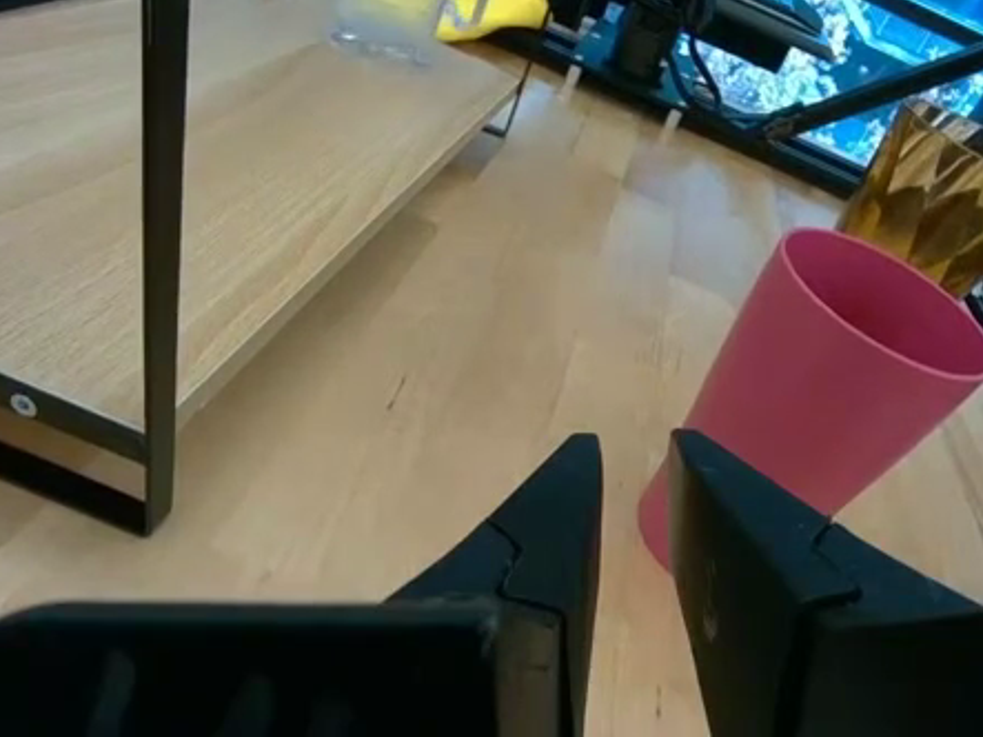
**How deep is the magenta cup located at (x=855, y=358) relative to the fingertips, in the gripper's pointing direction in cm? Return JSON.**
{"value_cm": 9.5}

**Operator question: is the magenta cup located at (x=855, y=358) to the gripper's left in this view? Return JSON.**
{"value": false}

